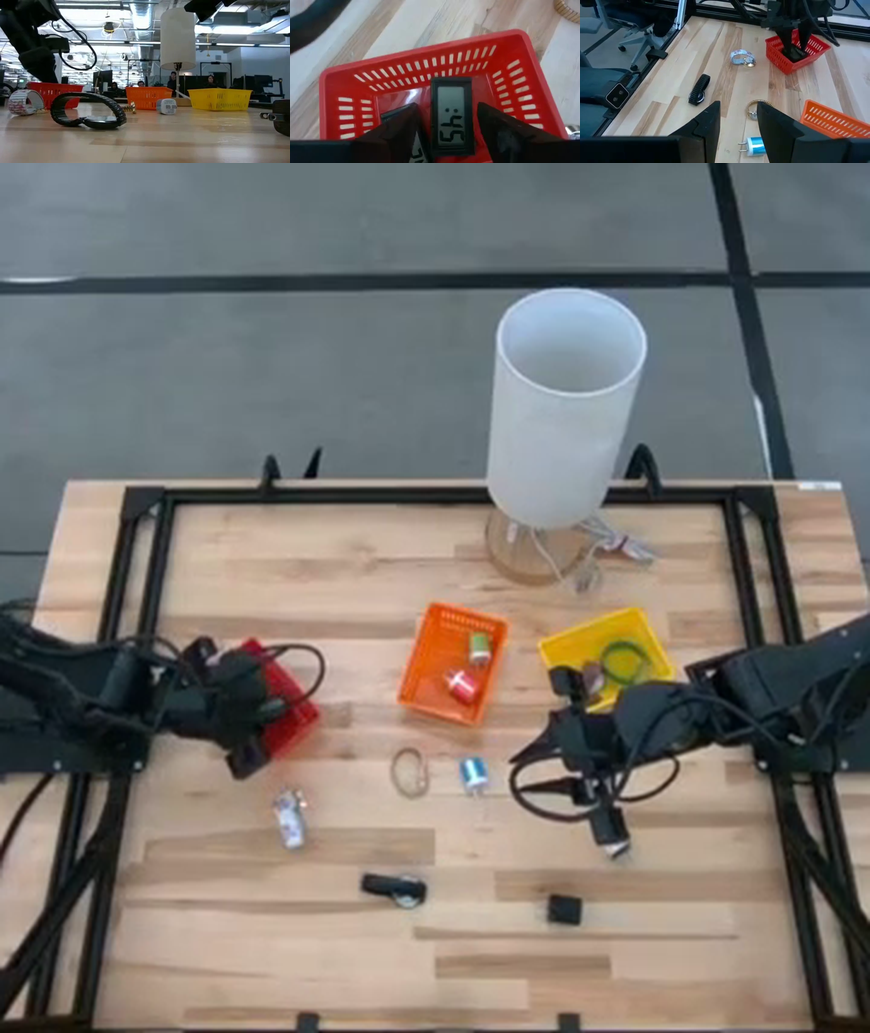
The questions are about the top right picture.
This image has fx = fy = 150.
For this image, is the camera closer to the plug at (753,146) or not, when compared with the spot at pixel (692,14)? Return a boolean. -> True
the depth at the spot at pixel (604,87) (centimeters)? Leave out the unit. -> 29.5
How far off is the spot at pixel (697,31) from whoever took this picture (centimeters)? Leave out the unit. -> 53.1
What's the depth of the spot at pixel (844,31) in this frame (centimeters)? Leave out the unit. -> 54.2
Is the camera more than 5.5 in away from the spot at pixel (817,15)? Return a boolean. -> True
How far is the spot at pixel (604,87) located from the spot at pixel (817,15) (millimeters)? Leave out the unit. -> 478
